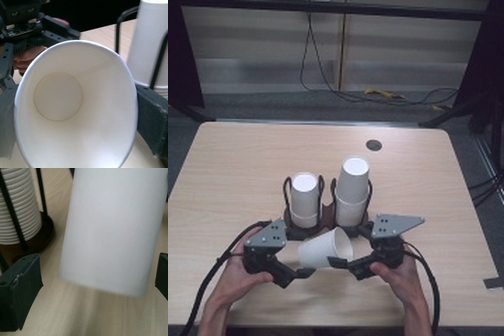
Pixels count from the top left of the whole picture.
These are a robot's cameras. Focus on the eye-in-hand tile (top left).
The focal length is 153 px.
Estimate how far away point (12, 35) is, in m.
0.181
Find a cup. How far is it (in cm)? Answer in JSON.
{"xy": [75, 105], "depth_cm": 13.9}
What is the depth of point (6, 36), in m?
0.180
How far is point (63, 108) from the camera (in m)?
0.139
